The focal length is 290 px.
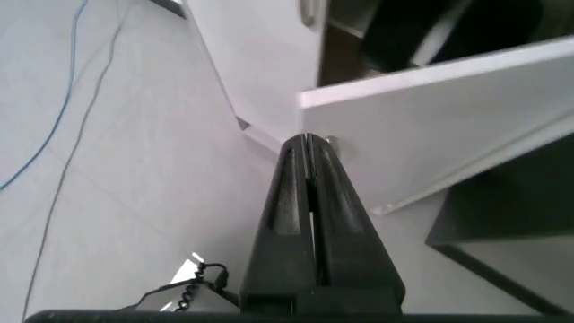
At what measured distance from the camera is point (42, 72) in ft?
4.194

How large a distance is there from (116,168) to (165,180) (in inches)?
8.50

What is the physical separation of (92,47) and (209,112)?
0.667m

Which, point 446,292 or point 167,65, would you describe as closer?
point 446,292

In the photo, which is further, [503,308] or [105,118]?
[105,118]

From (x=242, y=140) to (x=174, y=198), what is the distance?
0.324 m

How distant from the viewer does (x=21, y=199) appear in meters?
1.123

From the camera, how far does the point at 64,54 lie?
1.295 m

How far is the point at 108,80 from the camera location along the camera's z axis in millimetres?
1224

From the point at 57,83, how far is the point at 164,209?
76.9 cm

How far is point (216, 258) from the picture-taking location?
989 mm

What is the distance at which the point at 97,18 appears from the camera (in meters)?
1.308

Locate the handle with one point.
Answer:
(330, 142)

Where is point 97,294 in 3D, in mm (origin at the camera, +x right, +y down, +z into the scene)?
(-651, 470, 1006)

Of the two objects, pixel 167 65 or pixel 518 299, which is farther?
pixel 167 65

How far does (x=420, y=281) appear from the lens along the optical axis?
871 millimetres

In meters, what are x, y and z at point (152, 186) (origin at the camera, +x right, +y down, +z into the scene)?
(-0.491, 0.098, 1.078)

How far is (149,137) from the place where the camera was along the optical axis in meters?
1.120
